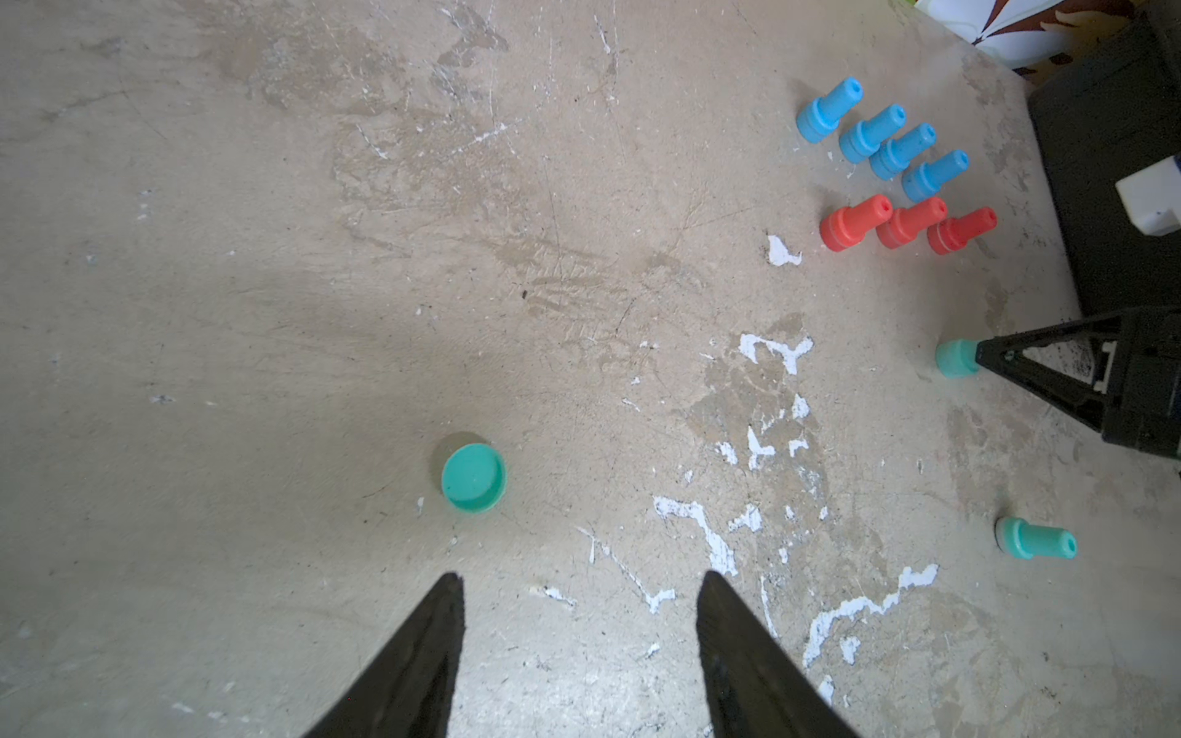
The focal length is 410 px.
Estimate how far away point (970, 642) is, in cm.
27.0
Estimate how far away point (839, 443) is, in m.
0.263
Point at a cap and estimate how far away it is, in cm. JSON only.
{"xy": [475, 478], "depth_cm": 17.5}
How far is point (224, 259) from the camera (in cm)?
16.1
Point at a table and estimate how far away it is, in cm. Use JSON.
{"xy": [256, 256], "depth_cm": 16.5}
